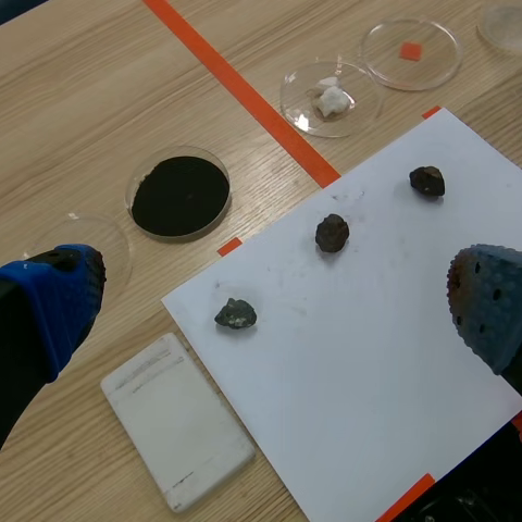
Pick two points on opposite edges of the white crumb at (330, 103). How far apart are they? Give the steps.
True size ≈ 2.6 cm
Endpoints: (321, 111), (344, 93)
Apparent size = √((344 - 321)² + (111 - 93)²) = 29 px
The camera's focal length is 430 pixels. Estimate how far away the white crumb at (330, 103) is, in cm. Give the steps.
Distance = focal length × true size / apparent size = 430 × 2.6 / 29 = 38.6 cm
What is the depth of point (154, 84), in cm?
42.0
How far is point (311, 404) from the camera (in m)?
0.289
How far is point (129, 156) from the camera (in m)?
0.387
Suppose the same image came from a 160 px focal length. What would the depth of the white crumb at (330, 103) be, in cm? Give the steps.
Distance = focal length × true size / apparent size = 160 × 2.6 / 29 = 14.3 cm
